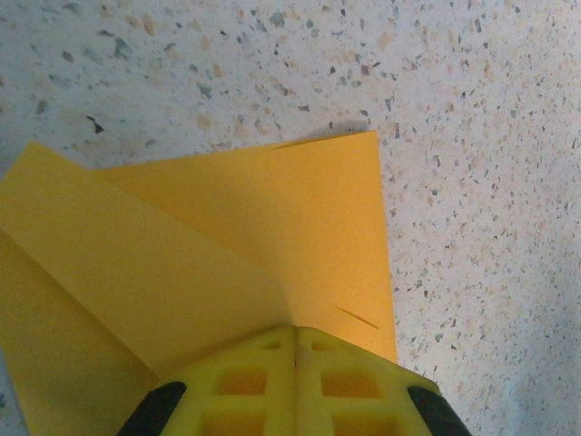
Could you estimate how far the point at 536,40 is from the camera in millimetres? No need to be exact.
147

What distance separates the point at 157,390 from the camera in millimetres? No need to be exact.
62

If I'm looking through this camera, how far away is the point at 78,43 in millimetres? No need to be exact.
63

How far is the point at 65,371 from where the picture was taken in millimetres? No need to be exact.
66

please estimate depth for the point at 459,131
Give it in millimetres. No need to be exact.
125

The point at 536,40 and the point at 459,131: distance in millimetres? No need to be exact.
66

